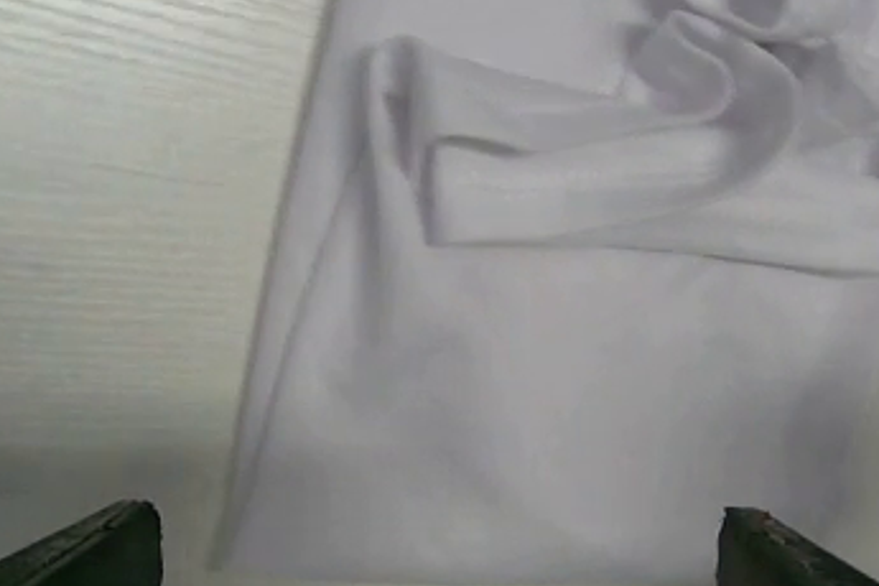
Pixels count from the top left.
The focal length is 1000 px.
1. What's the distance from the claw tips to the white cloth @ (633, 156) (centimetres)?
17.8 cm away.
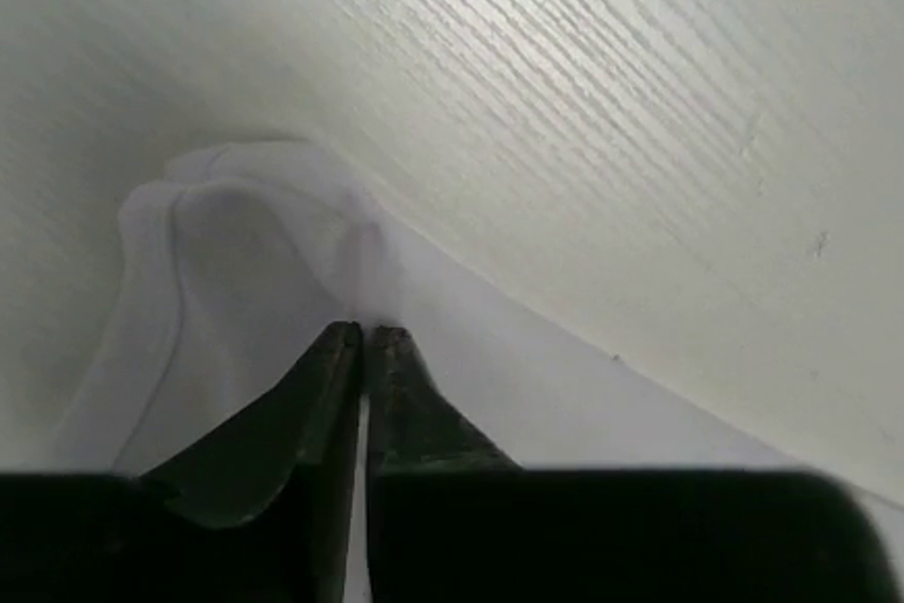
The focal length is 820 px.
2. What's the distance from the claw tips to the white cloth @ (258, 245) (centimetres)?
3.5 cm away.
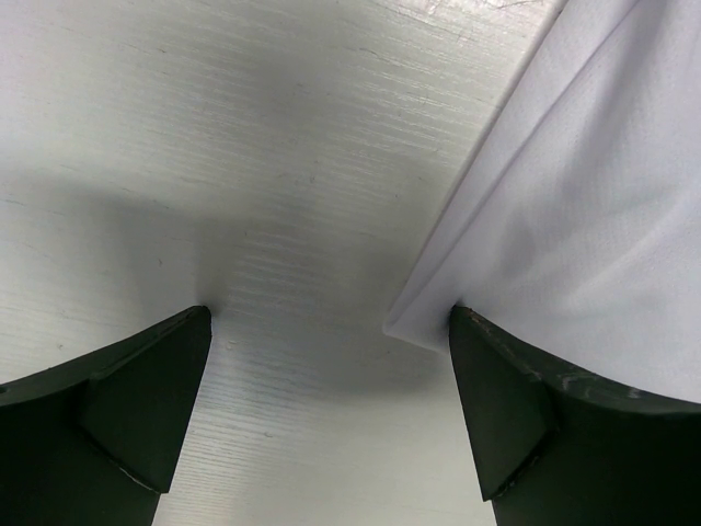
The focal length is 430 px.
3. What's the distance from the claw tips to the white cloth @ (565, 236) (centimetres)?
8.2 cm away.
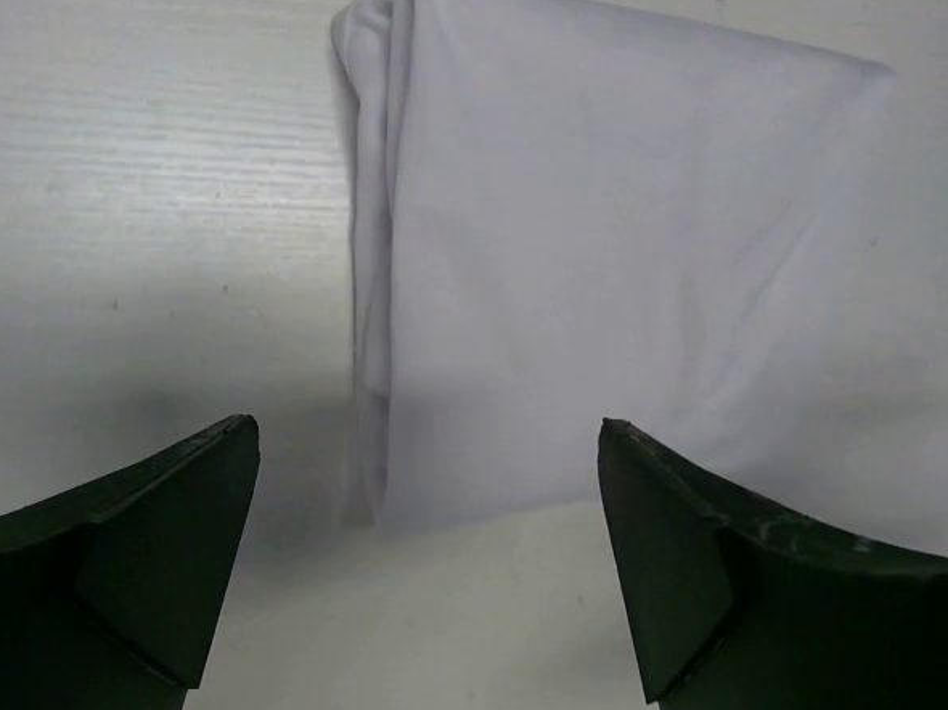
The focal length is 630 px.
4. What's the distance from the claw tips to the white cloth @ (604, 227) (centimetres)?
17.7 cm away.
